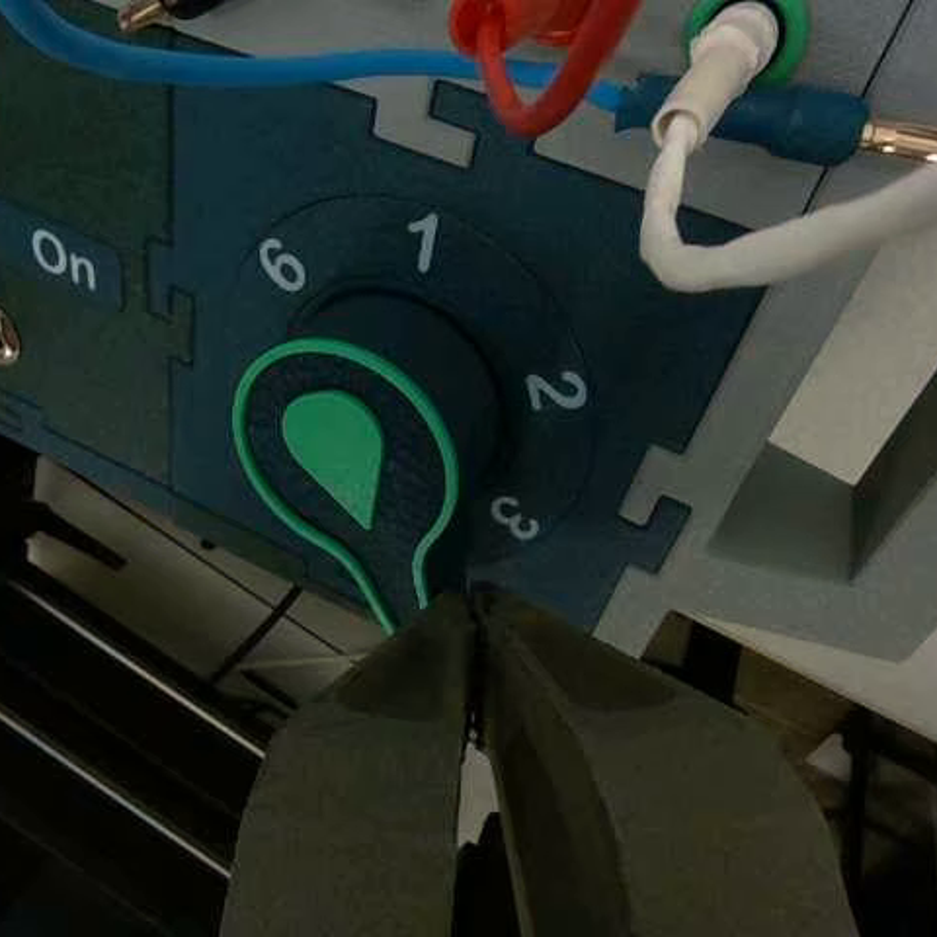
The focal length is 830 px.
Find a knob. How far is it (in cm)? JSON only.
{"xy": [367, 408], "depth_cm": 12.8}
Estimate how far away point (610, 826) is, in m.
0.071
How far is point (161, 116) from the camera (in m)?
0.140
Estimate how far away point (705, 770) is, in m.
0.076
